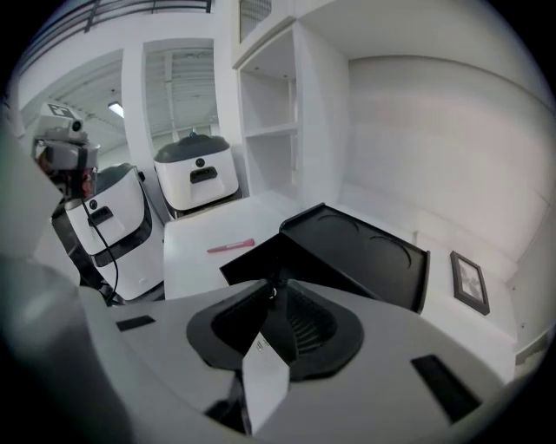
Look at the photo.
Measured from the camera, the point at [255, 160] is 48.1 centimetres away.
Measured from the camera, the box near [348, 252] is 18.5 centimetres away.
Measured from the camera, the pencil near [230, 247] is 29.9 centimetres away.
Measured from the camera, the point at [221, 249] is 29.5 centimetres away.
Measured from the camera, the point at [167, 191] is 65.6 centimetres away.
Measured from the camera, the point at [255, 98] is 36.7 centimetres away.
